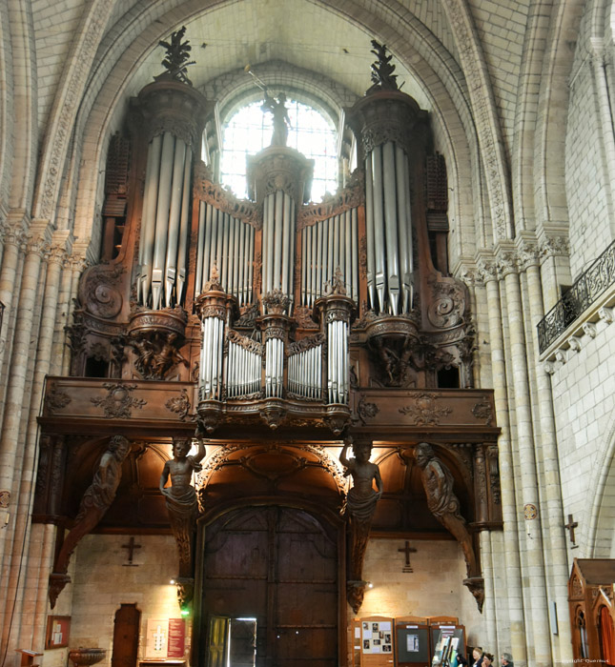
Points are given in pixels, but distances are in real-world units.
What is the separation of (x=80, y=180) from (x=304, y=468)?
7.66 m

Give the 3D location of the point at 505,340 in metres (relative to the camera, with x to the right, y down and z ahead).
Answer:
(3.81, 0.14, 15.72)

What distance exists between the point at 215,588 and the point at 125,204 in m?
8.62

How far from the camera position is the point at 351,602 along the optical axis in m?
16.9

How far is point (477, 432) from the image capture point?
1517 centimetres

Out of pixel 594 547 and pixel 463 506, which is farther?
pixel 463 506

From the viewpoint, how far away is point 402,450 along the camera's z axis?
15828mm

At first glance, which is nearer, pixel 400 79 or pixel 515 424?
pixel 515 424

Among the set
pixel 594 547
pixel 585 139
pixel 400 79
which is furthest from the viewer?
pixel 400 79

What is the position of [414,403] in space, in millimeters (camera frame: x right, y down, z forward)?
(2018, 1324, 15445)

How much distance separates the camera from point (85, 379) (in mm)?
15078

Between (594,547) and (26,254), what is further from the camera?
(26,254)

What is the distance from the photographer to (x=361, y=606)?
1697cm

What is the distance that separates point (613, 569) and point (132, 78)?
561 inches

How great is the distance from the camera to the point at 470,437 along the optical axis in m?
15.2

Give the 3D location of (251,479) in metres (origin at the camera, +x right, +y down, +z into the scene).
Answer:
(-1.19, 3.11, 17.36)

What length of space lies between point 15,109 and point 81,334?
4563 mm

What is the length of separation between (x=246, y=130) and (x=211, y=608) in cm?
1227

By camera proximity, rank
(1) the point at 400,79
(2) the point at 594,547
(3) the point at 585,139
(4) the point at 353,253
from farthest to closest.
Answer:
(1) the point at 400,79
(4) the point at 353,253
(3) the point at 585,139
(2) the point at 594,547

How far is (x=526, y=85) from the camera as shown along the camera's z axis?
16.4m

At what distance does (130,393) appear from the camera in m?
15.2

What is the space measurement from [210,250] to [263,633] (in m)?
8.14

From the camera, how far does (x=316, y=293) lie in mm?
17359
